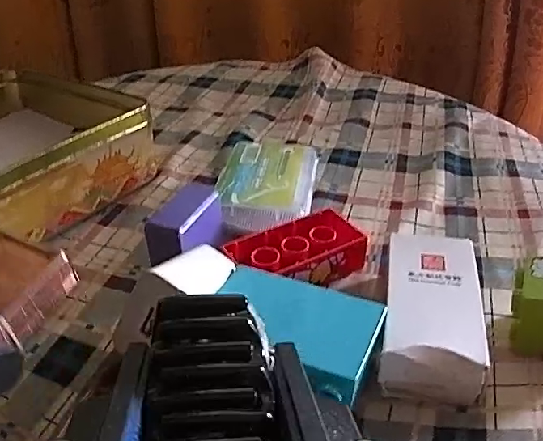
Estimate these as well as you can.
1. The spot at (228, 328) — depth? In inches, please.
4.3 inches
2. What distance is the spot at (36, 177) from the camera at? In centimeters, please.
24.5 centimeters
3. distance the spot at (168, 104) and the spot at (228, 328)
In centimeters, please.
36.1 centimeters
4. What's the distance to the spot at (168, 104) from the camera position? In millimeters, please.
436 millimeters
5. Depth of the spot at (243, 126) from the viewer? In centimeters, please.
38.4 centimeters
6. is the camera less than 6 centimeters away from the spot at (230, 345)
no
